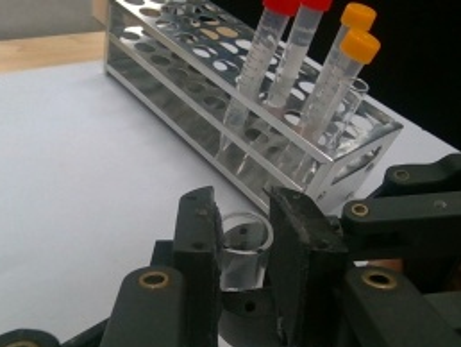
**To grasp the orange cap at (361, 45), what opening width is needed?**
2 cm

